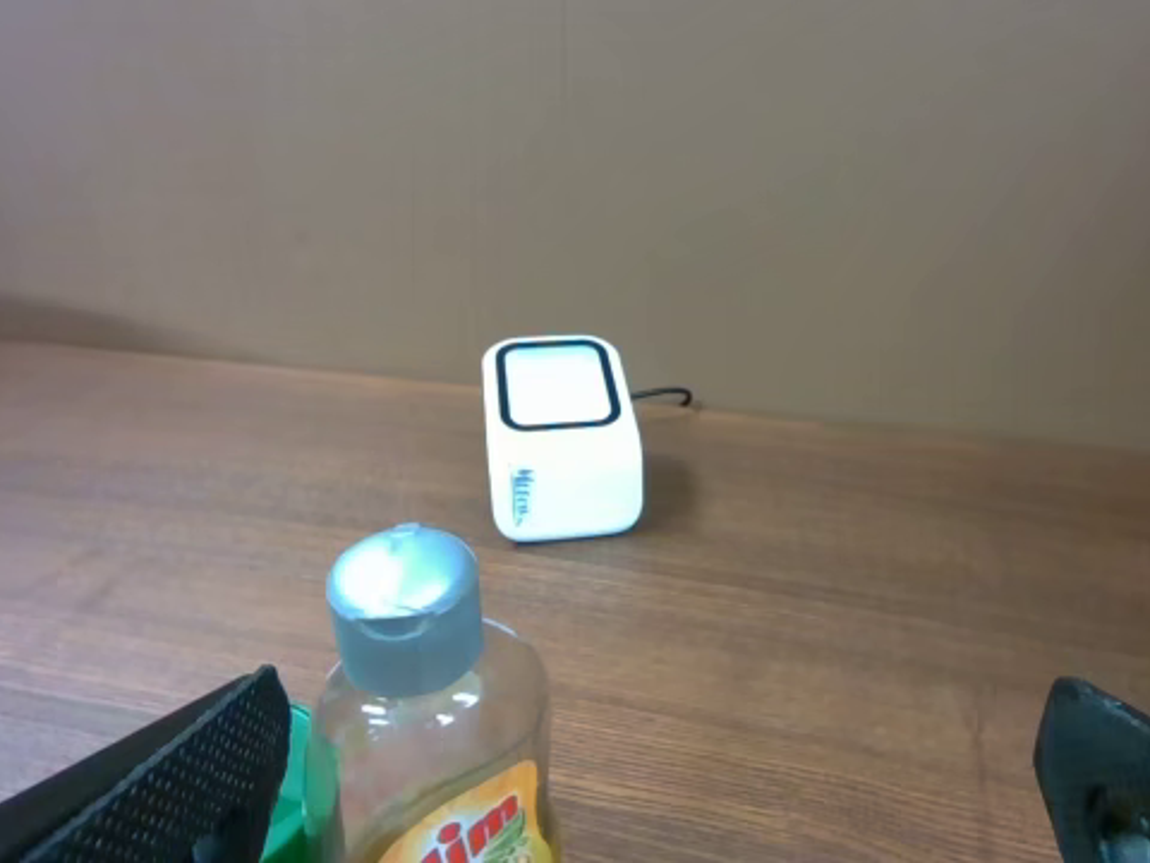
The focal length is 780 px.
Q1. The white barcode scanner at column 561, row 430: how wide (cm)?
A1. My estimate is 8.9 centimeters.

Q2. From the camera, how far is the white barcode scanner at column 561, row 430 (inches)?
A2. 18.3 inches from the camera.

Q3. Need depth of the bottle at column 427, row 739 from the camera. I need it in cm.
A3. It's roughly 16.9 centimeters from the lens.

